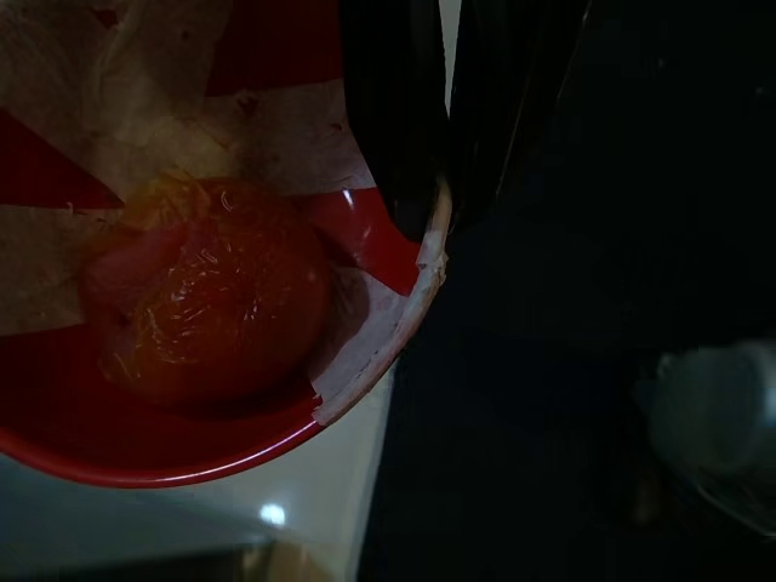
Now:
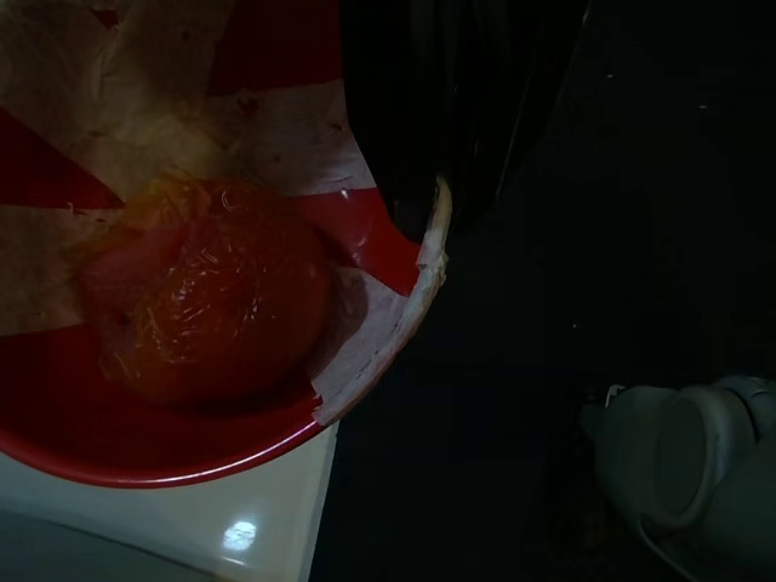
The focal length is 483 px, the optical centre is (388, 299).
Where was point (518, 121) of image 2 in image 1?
on the gripper
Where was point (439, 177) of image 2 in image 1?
on the gripper
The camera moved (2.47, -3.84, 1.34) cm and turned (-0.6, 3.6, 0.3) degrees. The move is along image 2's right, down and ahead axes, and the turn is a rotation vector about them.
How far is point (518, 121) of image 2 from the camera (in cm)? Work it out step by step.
Match in image 1: it moves with the camera, so can't triangulate
Depth by eye ≈ 6.4 cm
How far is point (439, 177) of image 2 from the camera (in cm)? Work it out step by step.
Match in image 1: it moves with the camera, so can't triangulate
Depth by eye ≈ 7.1 cm
